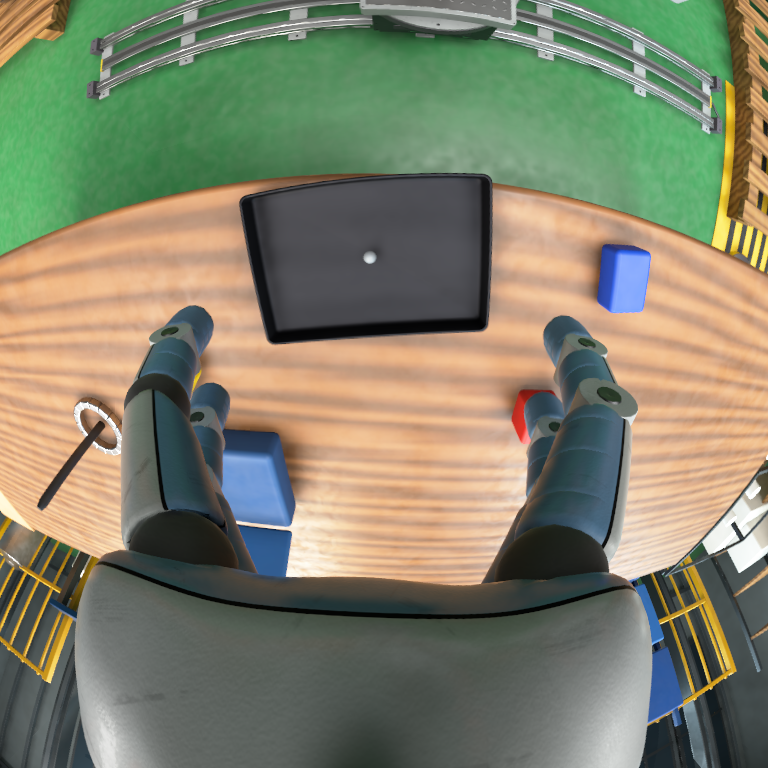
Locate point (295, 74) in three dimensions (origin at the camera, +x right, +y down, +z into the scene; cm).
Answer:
(-28.7, -100.3, 76.4)

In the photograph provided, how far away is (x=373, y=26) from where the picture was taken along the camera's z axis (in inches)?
23.87

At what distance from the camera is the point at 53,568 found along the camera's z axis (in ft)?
9.136

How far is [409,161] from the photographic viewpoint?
94.6 cm

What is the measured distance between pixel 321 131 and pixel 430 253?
0.937 meters

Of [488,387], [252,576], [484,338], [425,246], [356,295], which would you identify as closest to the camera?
[252,576]

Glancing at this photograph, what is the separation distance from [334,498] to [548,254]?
44.2 cm

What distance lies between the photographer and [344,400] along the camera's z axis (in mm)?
403

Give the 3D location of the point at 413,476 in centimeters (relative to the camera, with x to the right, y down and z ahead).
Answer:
(4.2, 13.2, 47.6)

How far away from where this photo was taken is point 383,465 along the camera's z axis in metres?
0.463

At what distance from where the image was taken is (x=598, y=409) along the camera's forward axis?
0.068 m

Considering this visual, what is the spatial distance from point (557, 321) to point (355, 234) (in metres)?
0.231

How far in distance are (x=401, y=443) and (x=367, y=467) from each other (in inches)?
2.56

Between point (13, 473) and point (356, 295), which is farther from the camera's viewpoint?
point (13, 473)

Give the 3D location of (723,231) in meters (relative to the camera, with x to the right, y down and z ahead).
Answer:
(1.597, -0.718, 0.923)

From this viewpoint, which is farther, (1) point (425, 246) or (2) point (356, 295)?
(2) point (356, 295)

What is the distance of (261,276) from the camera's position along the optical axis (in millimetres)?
308

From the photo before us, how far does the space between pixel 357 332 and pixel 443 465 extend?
0.236 metres

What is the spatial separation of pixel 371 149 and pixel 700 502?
1413 millimetres

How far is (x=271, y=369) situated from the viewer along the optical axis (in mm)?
380

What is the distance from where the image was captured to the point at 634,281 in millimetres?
276

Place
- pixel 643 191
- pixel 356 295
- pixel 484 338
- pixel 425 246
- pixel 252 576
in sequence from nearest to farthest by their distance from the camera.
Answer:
pixel 252 576, pixel 425 246, pixel 356 295, pixel 484 338, pixel 643 191
